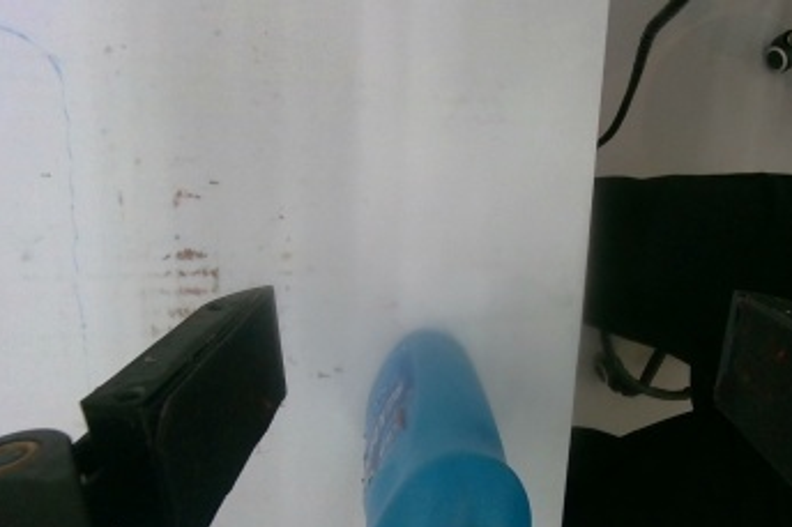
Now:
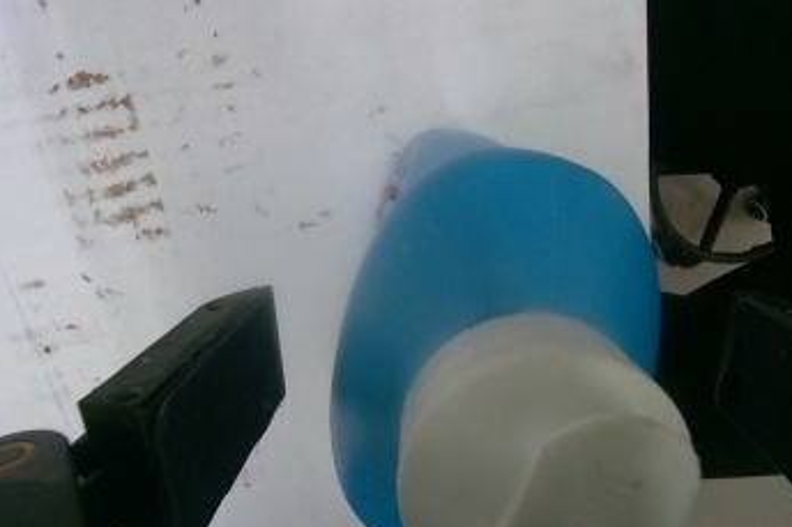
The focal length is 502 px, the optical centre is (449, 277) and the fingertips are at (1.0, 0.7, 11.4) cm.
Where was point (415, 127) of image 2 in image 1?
[415, 322]
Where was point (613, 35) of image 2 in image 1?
[562, 279]
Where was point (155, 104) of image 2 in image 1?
[234, 277]
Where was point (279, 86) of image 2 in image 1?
[325, 279]
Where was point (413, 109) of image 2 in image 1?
[415, 308]
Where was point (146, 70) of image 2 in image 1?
[234, 254]
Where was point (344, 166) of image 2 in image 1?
[359, 339]
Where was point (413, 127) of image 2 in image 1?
[413, 321]
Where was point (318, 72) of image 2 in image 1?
[354, 273]
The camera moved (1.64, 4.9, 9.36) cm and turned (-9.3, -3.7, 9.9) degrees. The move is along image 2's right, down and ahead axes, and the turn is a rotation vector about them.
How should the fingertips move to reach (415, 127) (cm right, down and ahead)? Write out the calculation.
Match in image 1: (415, 322)
Lens distortion: small
Corrected for the turn = (415, 322) rotated by (9.3, 3.7, -9.9) degrees = (449, 243)
Shift in y = 243 − 127 = 116 px
Pixels from centre = 243 − 277 = -34 px
Depth = (focal length × move down − pixels from centre × move ahead) ÷ shift = (502 × 4.9 − (-34) × 9.36) ÷ 116 = (2459.8 − (-318.24)) ÷ 116 = 2778.04 ÷ 116 = 23.9 cm
Right of the camera = (x − centre x) × depth ÷ focal length = (415 − 449) × 23.9 ÷ 502 = -1.6 cm
Down from the camera = (y − centre y) × depth ÷ focal length = (127 − 277) × 23.9 ÷ 502 = -7.1 cm
Offset = (right, down, depth) − fingertips = (-1.6, -7.1, 23.9) − (1.0, 0.7, 11.4) = (-2.6, -7.8, 12.5) cm
Would closing now pinch that exact spot? no
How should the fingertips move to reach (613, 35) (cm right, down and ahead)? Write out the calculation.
Match in image 1: (562, 279)
Lens distortion: small
Corrected for the turn = (562, 279) rotated by (9.3, 3.7, -9.9) degrees = (590, 173)
Shift in y = 173 − 35 = 138 px
Pixels from centre = 173 − 277 = -104 px
Depth = (focal length × move down − pixels from centre × move ahead) ÷ shift = (502 × 4.9 − (-104) × 9.36) ÷ 138 = (2459.8 − (-973.44)) ÷ 138 = 3433.24 ÷ 138 = 24.9 cm
Right of the camera = (x − centre x) × depth ÷ focal length = (613 − 449) × 24.9 ÷ 502 = 8.1 cm
Down from the camera = (y − centre y) × depth ÷ focal length = (35 − 277) × 24.9 ÷ 502 = -12.0 cm
Offset = (right, down, depth) − fingertips = (8.1, -12.0, 24.9) − (1.0, 0.7, 11.4) = (7.1, -12.7, 13.5) cm
Would closing now pinch that exact spot? no
